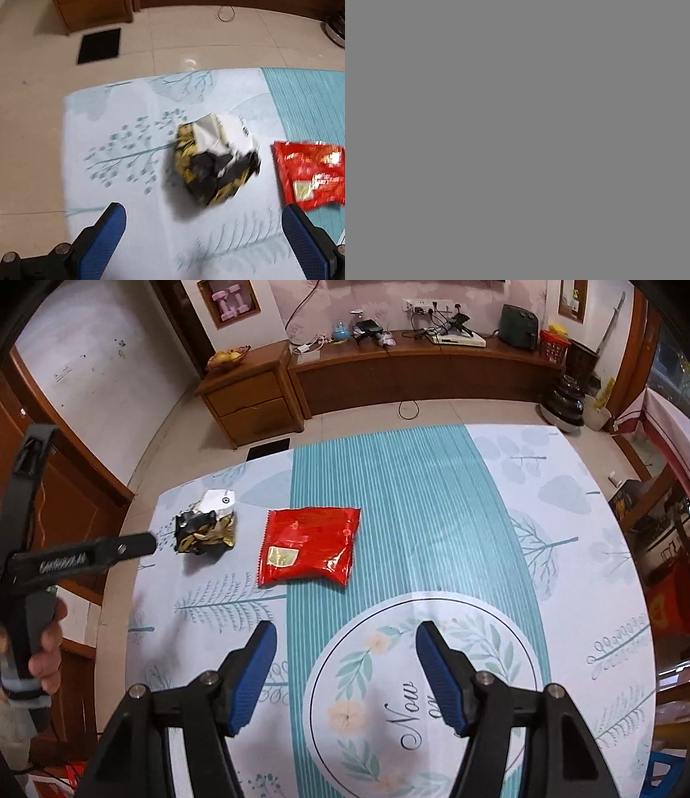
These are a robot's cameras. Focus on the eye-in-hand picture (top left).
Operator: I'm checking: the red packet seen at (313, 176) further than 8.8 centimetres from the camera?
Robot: Yes.
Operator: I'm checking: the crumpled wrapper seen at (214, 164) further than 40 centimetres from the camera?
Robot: No.
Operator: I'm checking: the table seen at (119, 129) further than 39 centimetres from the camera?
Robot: No.
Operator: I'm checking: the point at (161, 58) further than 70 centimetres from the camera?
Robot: Yes.
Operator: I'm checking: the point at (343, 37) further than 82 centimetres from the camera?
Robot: Yes.
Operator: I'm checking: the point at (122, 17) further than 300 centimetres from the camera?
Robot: No.
